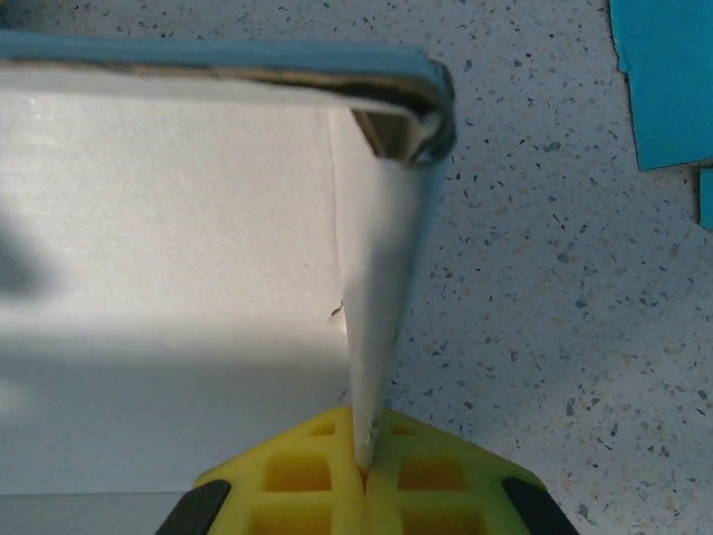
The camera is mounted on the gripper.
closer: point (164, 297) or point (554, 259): Point (164, 297).
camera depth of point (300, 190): 139 millimeters.
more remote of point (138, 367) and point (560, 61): Point (560, 61).
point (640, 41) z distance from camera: 173 millimeters.
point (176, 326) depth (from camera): 135 millimeters.
